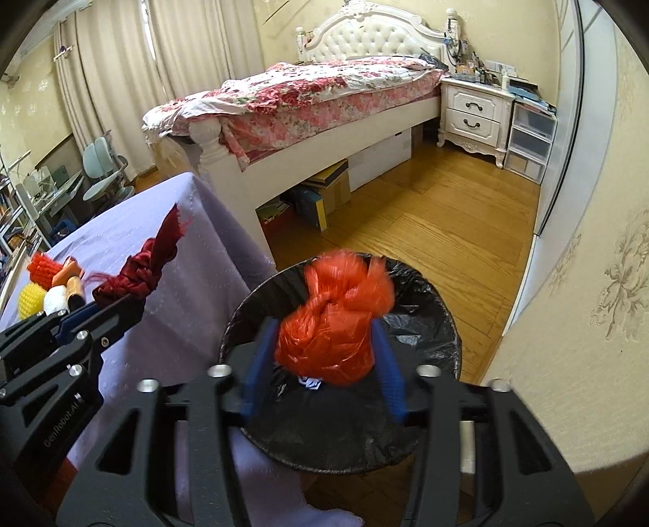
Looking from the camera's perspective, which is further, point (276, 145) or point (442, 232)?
point (442, 232)

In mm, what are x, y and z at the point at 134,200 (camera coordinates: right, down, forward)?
(-314, -101, 312)

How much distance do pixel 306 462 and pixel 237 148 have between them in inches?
28.97

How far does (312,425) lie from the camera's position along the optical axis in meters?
0.245

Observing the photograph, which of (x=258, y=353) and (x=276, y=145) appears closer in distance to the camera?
(x=258, y=353)

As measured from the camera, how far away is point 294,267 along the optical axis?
341 mm

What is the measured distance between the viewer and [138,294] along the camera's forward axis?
11.3 centimetres

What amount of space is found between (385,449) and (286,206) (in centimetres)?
106.9

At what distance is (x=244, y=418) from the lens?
6.1 cm

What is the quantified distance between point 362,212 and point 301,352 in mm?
1099

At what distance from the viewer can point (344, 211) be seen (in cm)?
117.6

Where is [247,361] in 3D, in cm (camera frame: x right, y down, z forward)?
(-2.9, 3.7, 8.4)

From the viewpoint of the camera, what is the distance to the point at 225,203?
706 millimetres

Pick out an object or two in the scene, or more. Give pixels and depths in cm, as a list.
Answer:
- single blurred orange bag (331, 324): 11.5 cm

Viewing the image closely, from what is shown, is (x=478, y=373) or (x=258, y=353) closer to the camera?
(x=258, y=353)

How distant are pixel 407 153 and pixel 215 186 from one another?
1.263 meters

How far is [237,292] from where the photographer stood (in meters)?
0.373

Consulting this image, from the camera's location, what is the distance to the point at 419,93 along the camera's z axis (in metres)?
1.186
